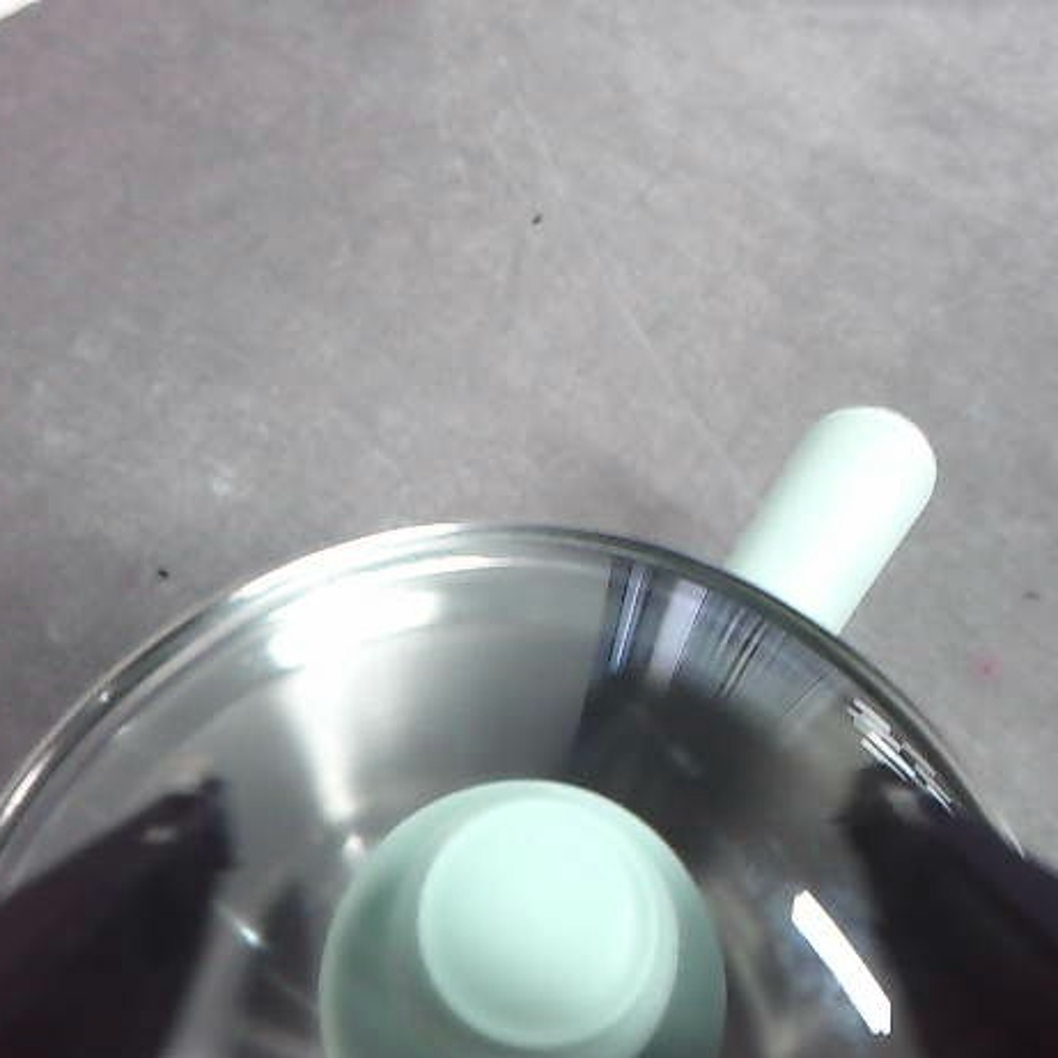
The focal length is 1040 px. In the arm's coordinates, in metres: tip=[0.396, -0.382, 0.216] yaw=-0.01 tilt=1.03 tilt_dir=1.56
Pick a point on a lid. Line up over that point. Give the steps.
Lid: pixel (395, 671)
Going straight down, the gripper lands at: (551, 802)
Error right in the picture: about -0.024 m
Error up in the picture: about 0.036 m
Picture right, in the arm's axes = (cos(yaw), sin(yaw)) = (cos(-0.01), sin(-0.01)) = (1.000, -0.010)
Picture up, in the arm's axes = (-sin(yaw), cos(yaw)) = (0.010, 1.000)
Move = error right * picture right + error up * picture up = -0.024 * (1.000, -0.010) + 0.036 * (0.010, 1.000) = (-0.024, 0.036) m
Goal = tip + move = (0.396, -0.382) + (-0.024, 0.036) = (0.372, -0.346) m
Distance to move = sqrt((-0.024)^2 + 0.036^2) = 0.043 m
Lined up already (within 0.02 m)? 0.043 >= 0.02, so no
